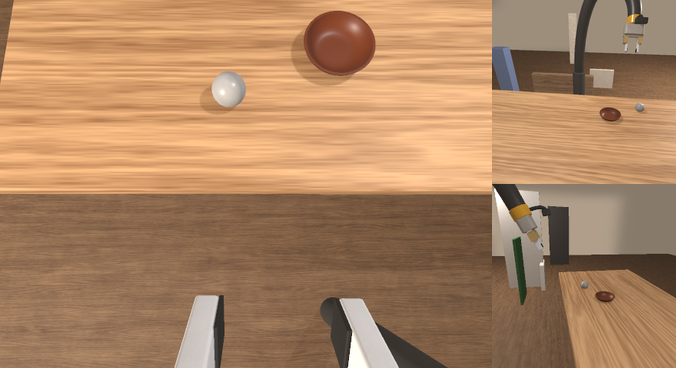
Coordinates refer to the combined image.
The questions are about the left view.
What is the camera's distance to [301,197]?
108.5 cm

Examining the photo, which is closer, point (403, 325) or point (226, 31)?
point (226, 31)

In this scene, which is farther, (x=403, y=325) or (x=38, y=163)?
(x=403, y=325)

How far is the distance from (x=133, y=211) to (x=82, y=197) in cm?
19.8

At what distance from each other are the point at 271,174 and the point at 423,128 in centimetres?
19.4

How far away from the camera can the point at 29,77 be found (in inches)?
14.47

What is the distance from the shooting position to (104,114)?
359 mm

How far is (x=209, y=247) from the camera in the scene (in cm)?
105.0

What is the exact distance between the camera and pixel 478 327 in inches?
39.73

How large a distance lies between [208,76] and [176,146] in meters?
0.099

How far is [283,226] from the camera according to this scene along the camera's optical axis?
3.497ft

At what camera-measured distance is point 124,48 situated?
0.376 meters

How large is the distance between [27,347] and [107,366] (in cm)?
27.6

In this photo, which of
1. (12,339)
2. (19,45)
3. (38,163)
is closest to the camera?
(38,163)

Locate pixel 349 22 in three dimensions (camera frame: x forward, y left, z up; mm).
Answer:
(369, -129, 201)

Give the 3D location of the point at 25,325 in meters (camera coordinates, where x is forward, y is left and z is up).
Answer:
(0.999, 0.742, -0.475)

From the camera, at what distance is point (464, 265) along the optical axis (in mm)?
1046

